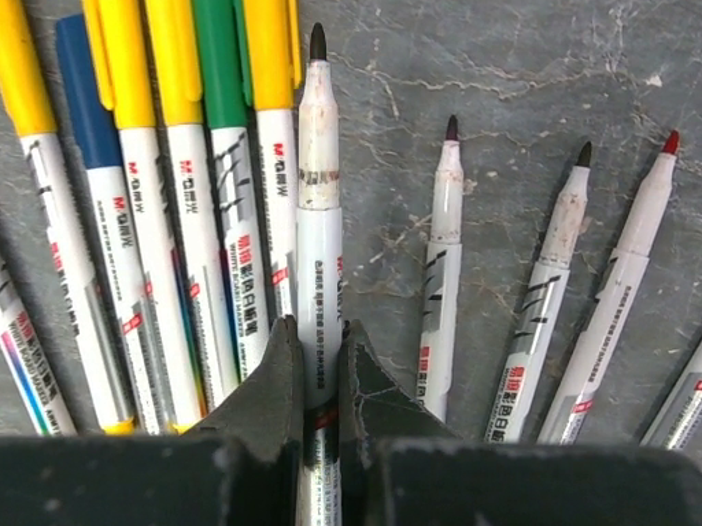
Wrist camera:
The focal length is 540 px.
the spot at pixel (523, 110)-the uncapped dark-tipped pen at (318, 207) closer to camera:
The uncapped dark-tipped pen at (318, 207).
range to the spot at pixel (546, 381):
17.2 cm.
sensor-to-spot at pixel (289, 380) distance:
9.8 cm.
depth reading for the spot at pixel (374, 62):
15.5 cm.
